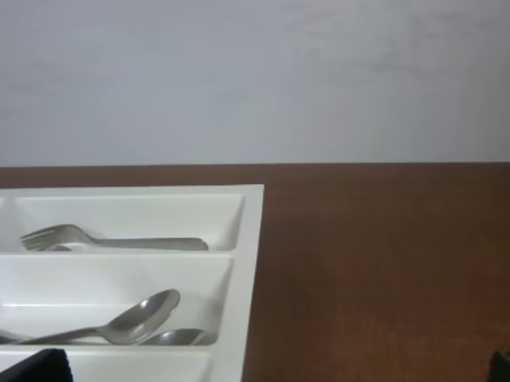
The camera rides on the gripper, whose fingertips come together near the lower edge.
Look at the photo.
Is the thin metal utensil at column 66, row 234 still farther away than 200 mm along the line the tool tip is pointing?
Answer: Yes
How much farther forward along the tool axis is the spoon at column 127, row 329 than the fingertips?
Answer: 181 mm
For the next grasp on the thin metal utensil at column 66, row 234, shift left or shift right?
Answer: Left
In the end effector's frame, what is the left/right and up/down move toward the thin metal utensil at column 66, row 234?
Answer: Left: 211 mm, down: 130 mm
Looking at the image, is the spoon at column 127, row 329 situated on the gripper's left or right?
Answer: Left
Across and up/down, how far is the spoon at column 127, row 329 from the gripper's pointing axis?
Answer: Left: 109 mm, down: 140 mm
